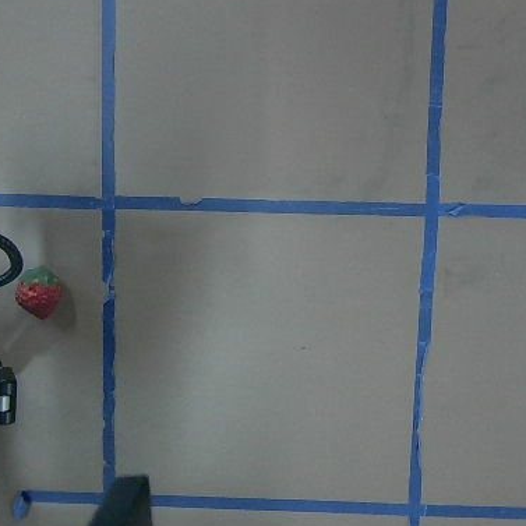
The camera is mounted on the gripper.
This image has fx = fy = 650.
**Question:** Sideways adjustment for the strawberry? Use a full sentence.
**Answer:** The arm's lateral step to align the jaws with the strawberry is 200 millimeters left.

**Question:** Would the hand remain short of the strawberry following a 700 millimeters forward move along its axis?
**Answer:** no

